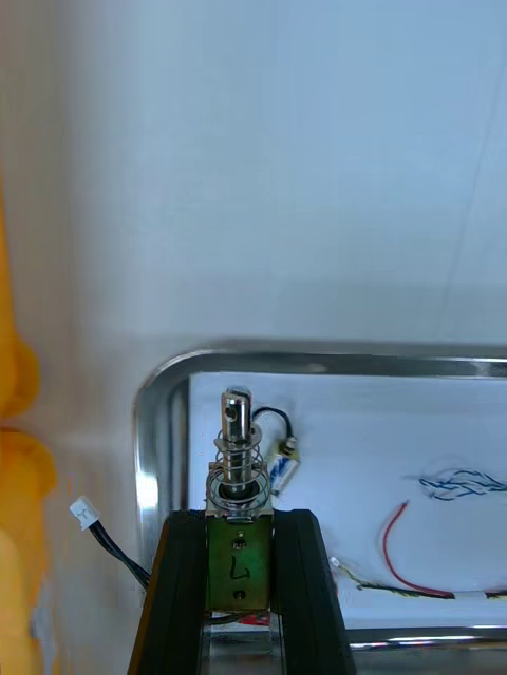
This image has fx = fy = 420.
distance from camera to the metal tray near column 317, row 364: 0.20 meters.
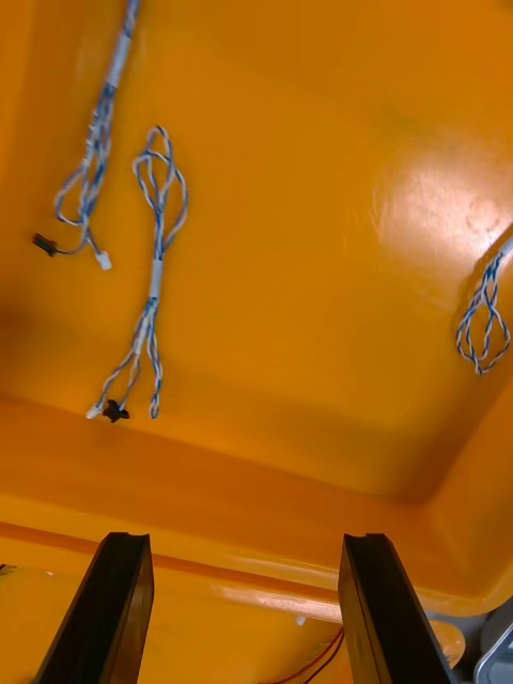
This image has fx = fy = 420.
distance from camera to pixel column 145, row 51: 0.18 meters.
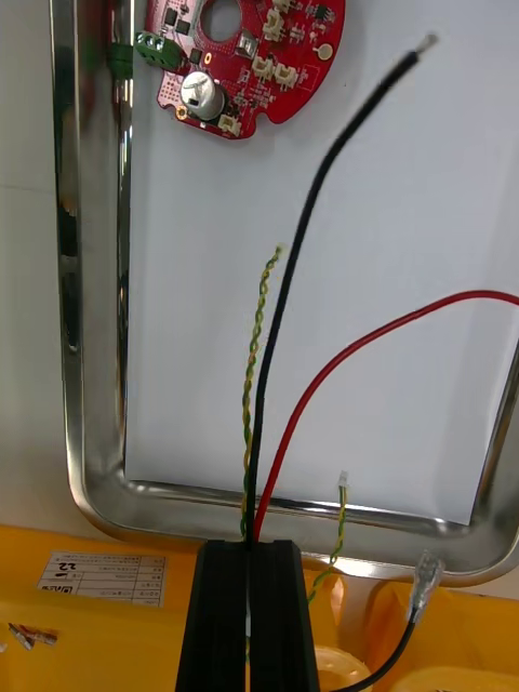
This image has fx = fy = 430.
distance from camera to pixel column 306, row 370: 0.24 meters.
